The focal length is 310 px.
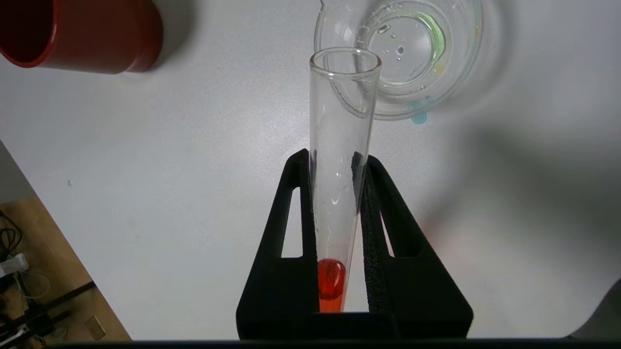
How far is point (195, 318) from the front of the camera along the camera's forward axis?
325mm

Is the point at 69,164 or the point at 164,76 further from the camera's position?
the point at 69,164

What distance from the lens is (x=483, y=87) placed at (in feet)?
0.633

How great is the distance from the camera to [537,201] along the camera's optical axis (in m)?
0.192

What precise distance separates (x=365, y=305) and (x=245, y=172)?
145 millimetres

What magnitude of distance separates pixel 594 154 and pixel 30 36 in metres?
0.388

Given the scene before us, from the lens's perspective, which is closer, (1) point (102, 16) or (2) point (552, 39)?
(2) point (552, 39)

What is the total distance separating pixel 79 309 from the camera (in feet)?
5.977

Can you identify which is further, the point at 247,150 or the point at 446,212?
the point at 247,150

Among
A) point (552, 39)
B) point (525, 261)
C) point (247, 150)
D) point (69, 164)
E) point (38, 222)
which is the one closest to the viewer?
point (552, 39)

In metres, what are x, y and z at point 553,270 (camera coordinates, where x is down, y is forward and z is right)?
(0.062, 0.195, 0.155)

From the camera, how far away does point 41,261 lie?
1.835 metres

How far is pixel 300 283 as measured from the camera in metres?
0.075

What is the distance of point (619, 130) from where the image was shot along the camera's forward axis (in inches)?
6.78

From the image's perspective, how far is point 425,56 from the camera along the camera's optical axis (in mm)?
201

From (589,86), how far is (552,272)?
0.114 m

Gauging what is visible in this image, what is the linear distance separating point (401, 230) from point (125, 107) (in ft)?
1.024

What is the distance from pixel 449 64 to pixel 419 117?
1.44 inches

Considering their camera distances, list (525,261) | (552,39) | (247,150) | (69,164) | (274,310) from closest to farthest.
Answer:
(274,310)
(552,39)
(525,261)
(247,150)
(69,164)

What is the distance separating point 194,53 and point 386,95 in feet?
0.550

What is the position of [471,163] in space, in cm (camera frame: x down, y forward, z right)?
(-0.6, 20.3, 10.7)

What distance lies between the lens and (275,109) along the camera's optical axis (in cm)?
24.9

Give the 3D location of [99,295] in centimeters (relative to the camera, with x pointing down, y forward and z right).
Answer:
(68.7, 171.9, -115.3)
